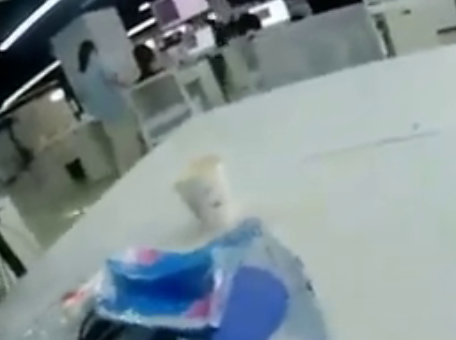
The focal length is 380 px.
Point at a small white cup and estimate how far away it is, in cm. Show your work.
Pixel: (204, 192)
Endpoints: (181, 199), (228, 189)
Span in the image = sqrt((228 - 181)**2 + (199 - 189)**2) = 48 px
Real span ~ 6.0 cm
Distance = focal length * real span / span in the image = 380 * 6.0 / 48 = 47.5 cm
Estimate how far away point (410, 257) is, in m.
0.302
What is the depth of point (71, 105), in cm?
503.6
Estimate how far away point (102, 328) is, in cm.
36.6
